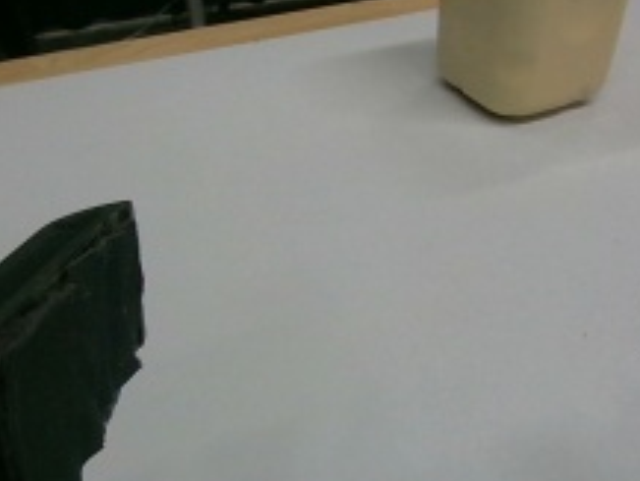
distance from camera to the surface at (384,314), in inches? Approximately 9.8 in.
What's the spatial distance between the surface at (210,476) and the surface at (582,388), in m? Approximately 0.127 m.
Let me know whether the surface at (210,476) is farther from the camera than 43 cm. No.
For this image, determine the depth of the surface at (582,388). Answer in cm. Approximately 21.9 cm.
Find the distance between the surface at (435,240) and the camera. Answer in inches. Approximately 11.2 in.
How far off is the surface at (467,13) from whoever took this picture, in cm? Approximately 34.7 cm.
